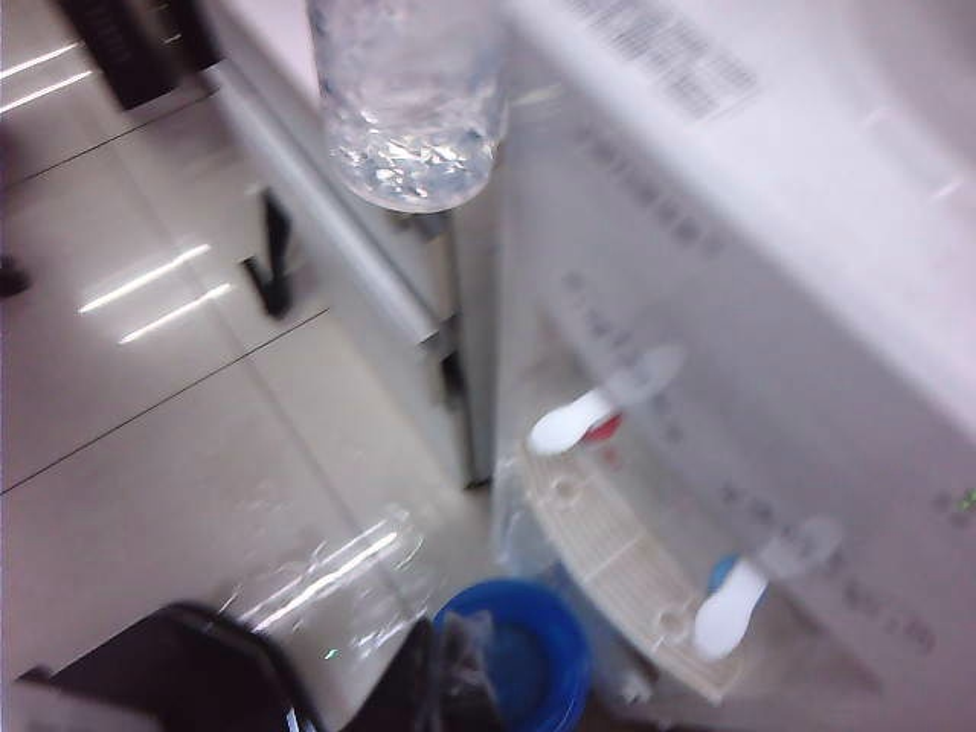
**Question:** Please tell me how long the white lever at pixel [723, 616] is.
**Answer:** 4.7 cm.

